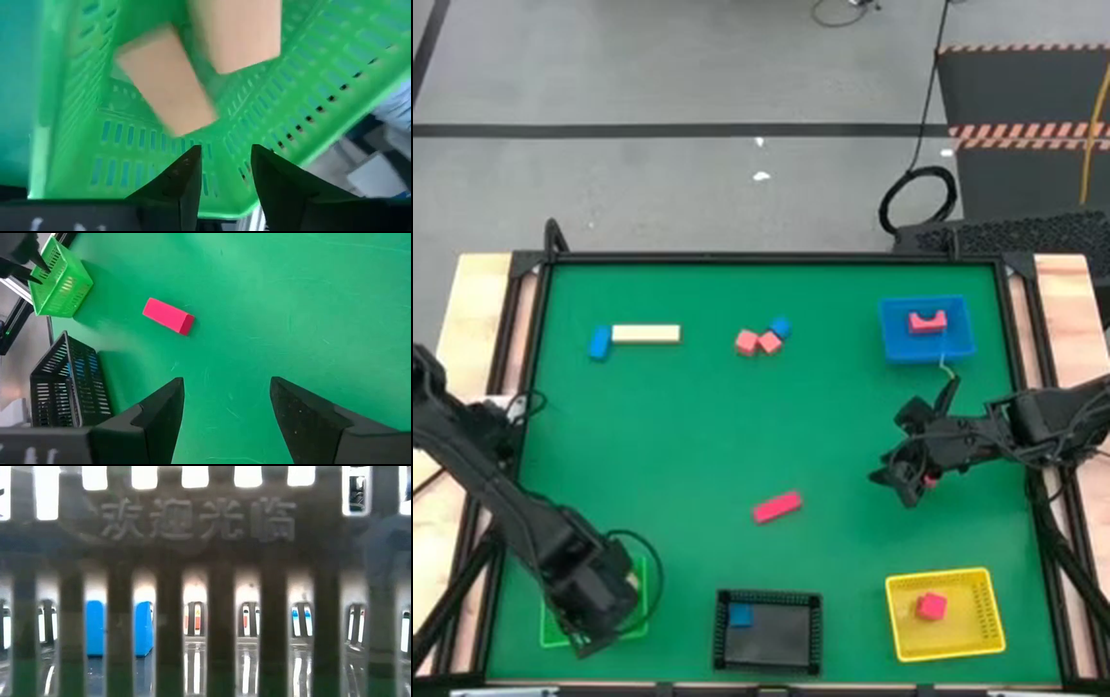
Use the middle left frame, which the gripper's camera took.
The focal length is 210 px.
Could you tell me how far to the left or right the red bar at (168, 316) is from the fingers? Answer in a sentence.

The off-center distance of the red bar at (168, 316) from the gripper centerline is 5.5 cm left.

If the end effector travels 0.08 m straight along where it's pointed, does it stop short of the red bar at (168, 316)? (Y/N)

Y

